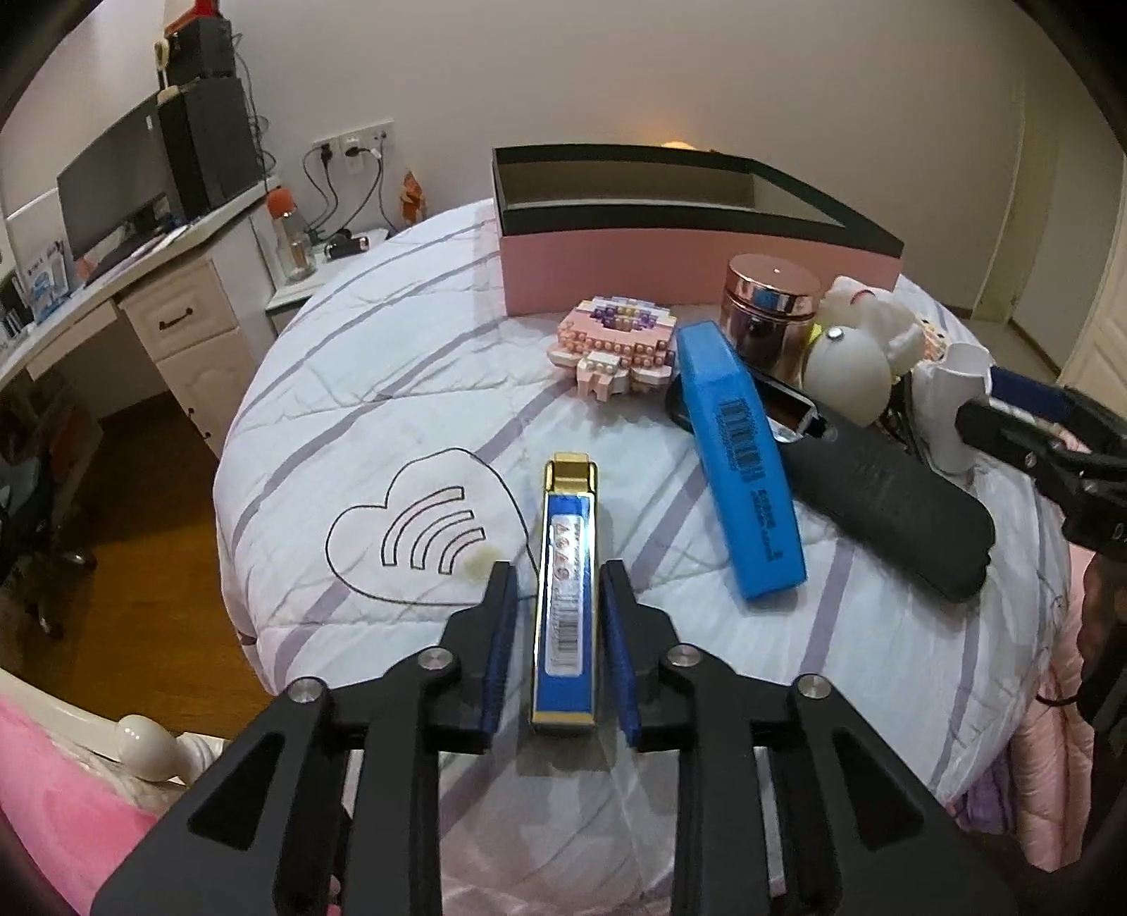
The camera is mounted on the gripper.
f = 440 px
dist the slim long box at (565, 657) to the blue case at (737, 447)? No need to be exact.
8 centimeters
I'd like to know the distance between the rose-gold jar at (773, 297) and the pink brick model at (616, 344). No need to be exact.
7 centimeters
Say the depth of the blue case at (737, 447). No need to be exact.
13 centimeters
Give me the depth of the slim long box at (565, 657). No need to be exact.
10 centimeters
